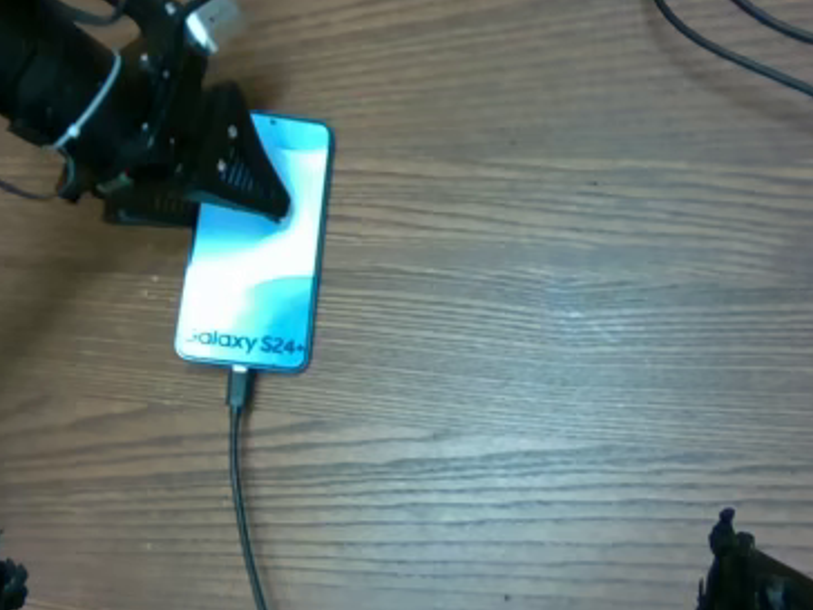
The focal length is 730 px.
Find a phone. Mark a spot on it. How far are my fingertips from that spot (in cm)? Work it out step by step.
Where the fingertips would meet: pixel (353, 578), depth ≈ 9.5 cm
Phone: pixel (255, 262), depth ≈ 43.2 cm
Ahead = object depth - fingertip depth = 43.2 - 9.5 = 33.7 cm
Right of the fingertips ≈ -5.9 cm
Down from the fingertips ≈ -6.4 cm
Straight-line distance = √(ahead² + right² + down²) = √(33.7² + (-5.9)² + (-6.4)²) = 34.8 cm
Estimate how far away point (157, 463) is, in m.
0.430
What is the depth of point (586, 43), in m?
0.439
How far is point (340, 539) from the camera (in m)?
0.395
